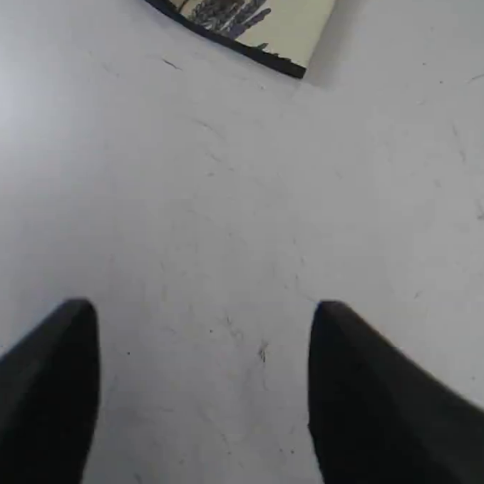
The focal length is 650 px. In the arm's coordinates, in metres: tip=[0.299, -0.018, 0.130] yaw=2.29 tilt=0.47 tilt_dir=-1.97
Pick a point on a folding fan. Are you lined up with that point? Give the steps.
Folding fan: at (296, 6)
Going straight down, the gripper lands at: (278, 294)
Error right in the picture ≈ 0.007 m
Error up in the picture ≈ 0.117 m
Picture right, in the arm's axes = (cos(yaw), sin(yaw)) = (cos(2.29), sin(2.29)) = (-0.659, 0.752)
Picture up, in the arm's axes = (-sin(yaw), cos(yaw)) = (-0.752, -0.659)
Move = error right · picture right + error up · picture up = 0.007 · (-0.659, 0.752) + 0.117 · (-0.752, -0.659) = (-0.093, -0.072) m
New position = tip + move = (0.299, -0.018) + (-0.093, -0.072) = (0.206, -0.090) m
Length of the move = √((-0.093)² + (-0.072)²) = 0.118 m
Lined up (within 0.02 m)? 0.118 ≥ 0.02, so no
